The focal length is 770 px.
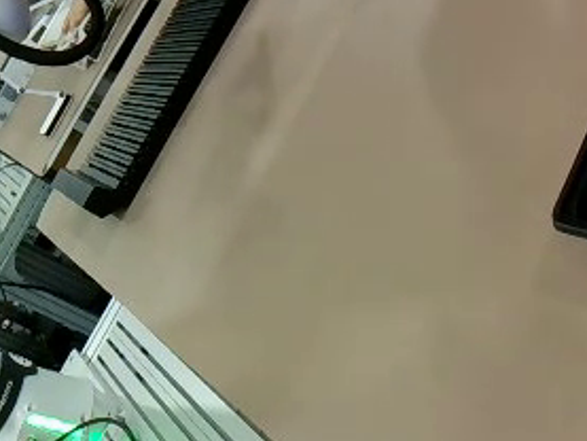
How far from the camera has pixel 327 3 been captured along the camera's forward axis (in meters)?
0.728

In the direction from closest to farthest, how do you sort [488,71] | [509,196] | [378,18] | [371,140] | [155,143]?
1. [509,196]
2. [488,71]
3. [371,140]
4. [378,18]
5. [155,143]

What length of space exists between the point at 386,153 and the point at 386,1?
17.5cm

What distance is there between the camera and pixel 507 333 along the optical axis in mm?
383

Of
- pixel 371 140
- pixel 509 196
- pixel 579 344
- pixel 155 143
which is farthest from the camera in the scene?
pixel 155 143

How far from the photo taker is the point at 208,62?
0.882 m

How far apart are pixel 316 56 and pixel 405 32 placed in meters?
0.117

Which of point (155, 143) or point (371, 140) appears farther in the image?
point (155, 143)

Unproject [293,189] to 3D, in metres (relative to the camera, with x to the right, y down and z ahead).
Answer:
(0.001, -0.025, 0.613)

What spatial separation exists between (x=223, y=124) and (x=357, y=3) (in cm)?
19.0

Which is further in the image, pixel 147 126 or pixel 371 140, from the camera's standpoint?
pixel 147 126

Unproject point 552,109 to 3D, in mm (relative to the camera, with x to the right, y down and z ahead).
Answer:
(155, -67, 434)

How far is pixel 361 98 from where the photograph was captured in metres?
0.600

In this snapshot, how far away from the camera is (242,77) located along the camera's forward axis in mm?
798

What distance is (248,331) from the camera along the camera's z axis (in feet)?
1.846

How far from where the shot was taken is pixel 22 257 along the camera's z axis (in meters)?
2.034

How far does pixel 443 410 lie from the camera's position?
0.389 metres

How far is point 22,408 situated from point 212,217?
0.439 metres

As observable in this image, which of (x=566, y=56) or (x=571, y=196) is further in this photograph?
(x=566, y=56)

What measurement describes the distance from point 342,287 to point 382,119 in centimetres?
13.6

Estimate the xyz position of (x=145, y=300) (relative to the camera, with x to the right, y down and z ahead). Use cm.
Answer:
(-14.1, 7.6, 71.6)

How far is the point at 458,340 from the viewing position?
0.405 m

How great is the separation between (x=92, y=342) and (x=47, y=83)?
1.422 metres
